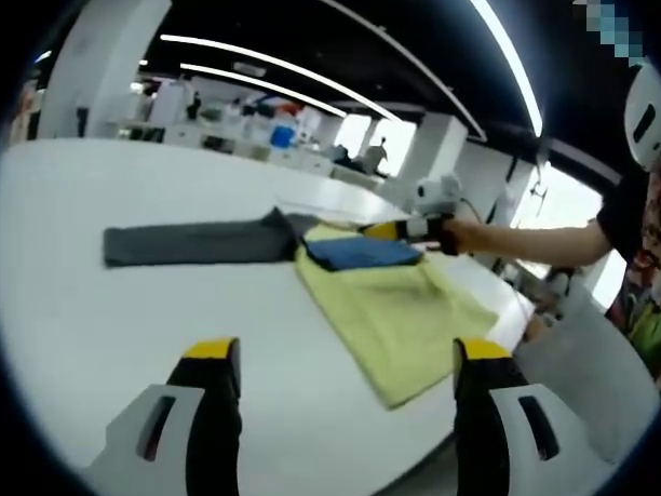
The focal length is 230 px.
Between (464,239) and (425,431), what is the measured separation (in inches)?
12.48

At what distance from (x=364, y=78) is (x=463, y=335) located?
5.096 meters

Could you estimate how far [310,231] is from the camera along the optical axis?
449mm

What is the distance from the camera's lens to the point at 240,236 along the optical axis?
1.107ft

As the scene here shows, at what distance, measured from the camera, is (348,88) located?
4.540 meters

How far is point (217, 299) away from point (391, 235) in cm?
26.9

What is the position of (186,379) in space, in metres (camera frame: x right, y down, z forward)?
(-0.057, 0.051, 0.065)

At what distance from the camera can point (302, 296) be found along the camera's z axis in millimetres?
268

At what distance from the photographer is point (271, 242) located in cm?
35.7

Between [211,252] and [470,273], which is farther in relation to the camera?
[470,273]

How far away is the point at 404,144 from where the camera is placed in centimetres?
487.3

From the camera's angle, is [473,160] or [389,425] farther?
[473,160]

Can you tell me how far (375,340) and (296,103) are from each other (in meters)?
6.725

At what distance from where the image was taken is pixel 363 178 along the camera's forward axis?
2930 millimetres

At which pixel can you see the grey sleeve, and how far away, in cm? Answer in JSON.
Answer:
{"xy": [196, 241], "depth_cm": 27.7}

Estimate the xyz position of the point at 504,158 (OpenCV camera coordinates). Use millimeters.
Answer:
(3581, -1858, 3457)

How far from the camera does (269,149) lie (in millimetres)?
2275

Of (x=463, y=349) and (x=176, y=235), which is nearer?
(x=463, y=349)

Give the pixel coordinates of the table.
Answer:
(77,304)
